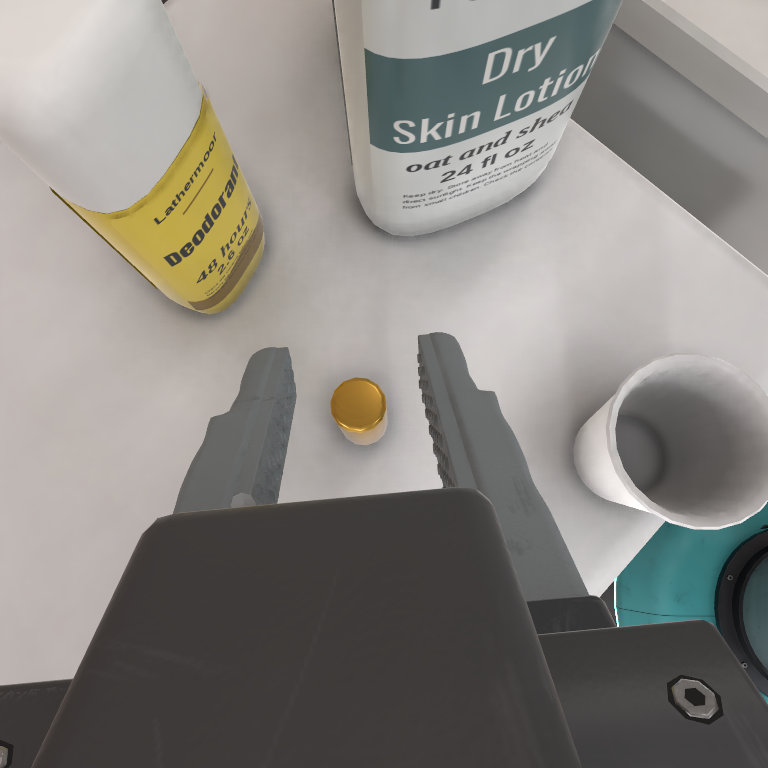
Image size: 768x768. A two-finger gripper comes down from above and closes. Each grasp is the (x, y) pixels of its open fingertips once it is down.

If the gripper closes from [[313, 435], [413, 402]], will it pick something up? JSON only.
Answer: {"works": true}

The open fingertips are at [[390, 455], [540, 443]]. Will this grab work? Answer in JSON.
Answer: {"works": false, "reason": "finger_hits_object"}

